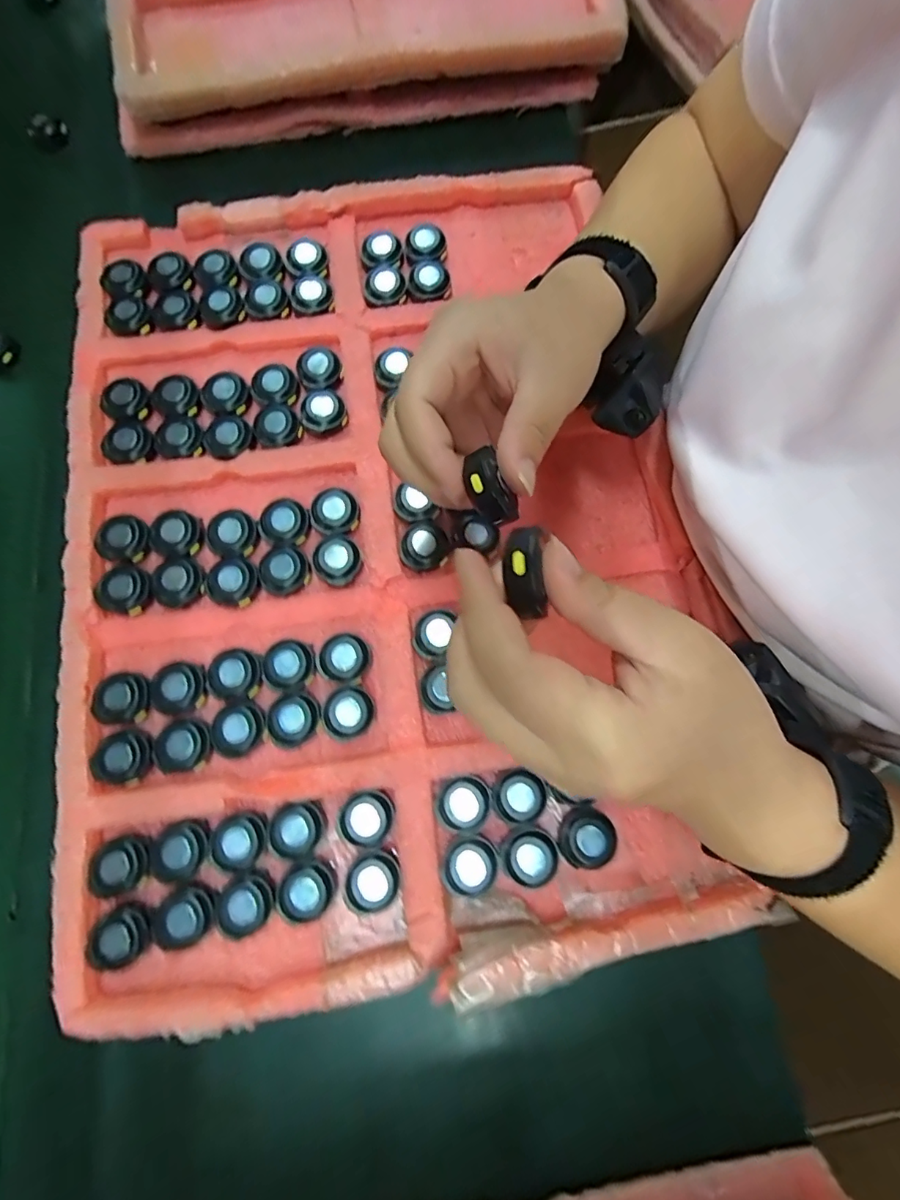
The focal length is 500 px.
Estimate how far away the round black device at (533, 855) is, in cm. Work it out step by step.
Edge pixels: (530, 829), (530, 888)
True size ~ 3.1 cm
Apparent size = 888 - 829 = 59 px
Distance from the camera = focal length * true size / apparent size = 500 * 3.1 / 59 = 26.3 cm
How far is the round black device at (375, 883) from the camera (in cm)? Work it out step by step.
Edge pixels: (371, 853), (371, 913)
True size ~ 3.1 cm
Apparent size = 913 - 853 = 60 px
Distance from the camera = focal length * true size / apparent size = 500 * 3.1 / 60 = 25.8 cm
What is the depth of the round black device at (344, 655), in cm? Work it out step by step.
Edge pixels: (318, 658), (370, 658)
True size ~ 2.9 cm
Apparent size = 370 - 318 = 52 px
Distance from the camera = focal length * true size / apparent size = 500 * 2.9 / 52 = 27.9 cm
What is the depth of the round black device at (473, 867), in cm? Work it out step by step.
Edge pixels: (470, 838), (470, 897)
True size ~ 3.1 cm
Apparent size = 897 - 838 = 59 px
Distance from the camera = focal length * true size / apparent size = 500 * 3.1 / 59 = 26.3 cm
